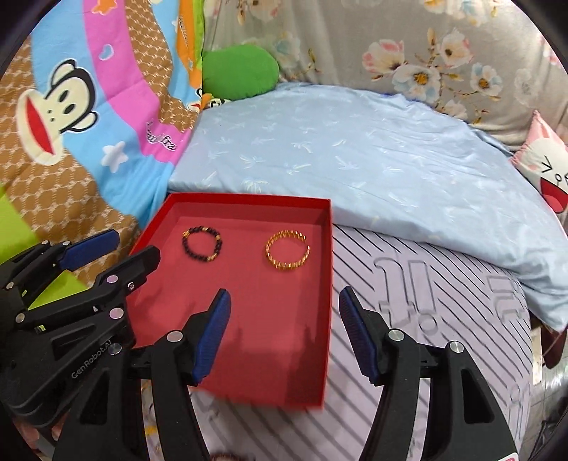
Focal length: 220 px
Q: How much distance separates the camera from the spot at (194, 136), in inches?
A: 18.2 inches.
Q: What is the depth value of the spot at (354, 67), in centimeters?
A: 68.3 centimeters.
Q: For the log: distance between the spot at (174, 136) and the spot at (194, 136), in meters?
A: 0.051 meters.
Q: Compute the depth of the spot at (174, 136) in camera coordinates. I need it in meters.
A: 0.429 meters.
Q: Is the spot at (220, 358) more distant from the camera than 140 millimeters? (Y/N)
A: Y.
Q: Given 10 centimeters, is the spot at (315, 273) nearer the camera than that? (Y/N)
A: N.
